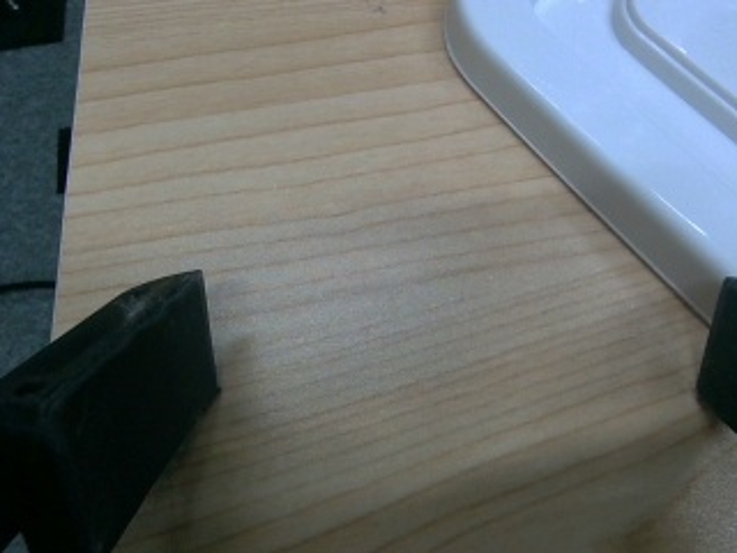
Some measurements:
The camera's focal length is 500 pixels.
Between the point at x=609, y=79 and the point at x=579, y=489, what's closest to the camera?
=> the point at x=579, y=489
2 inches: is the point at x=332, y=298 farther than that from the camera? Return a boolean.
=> true
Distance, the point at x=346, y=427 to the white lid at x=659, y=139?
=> 3.6 inches
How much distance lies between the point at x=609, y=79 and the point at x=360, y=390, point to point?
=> 3.7 inches
